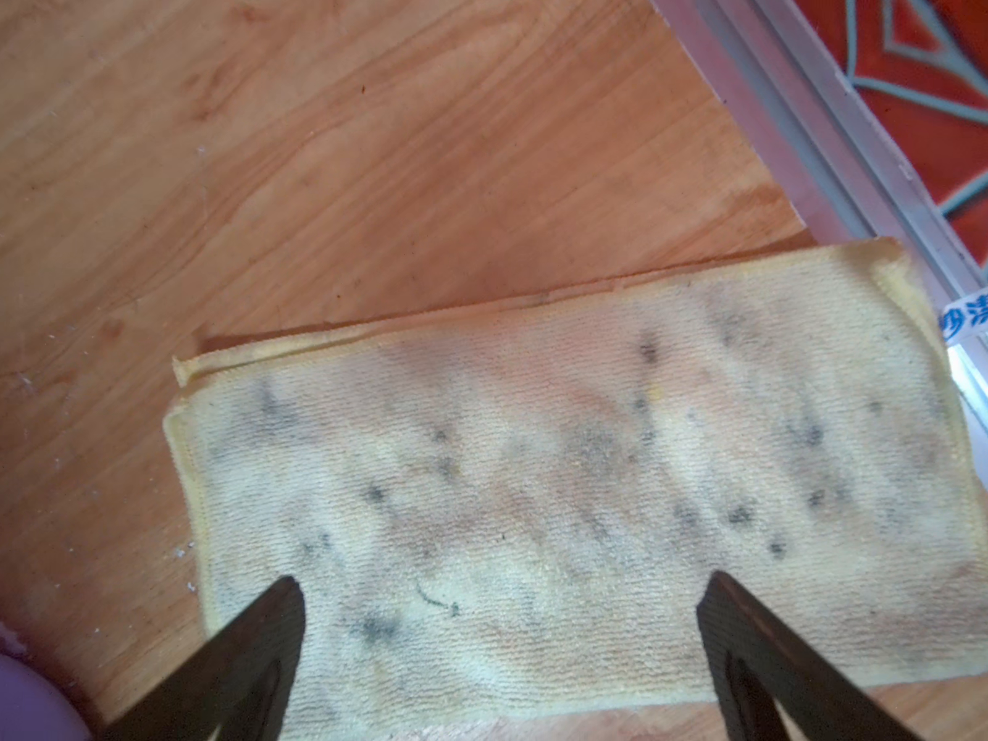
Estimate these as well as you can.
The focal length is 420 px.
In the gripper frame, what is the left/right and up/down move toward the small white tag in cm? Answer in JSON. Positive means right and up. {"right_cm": 16.3, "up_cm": 3.2}
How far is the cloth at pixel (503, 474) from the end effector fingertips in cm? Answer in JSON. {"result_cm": 7.3}
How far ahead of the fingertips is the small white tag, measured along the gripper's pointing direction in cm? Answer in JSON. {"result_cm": 8.0}
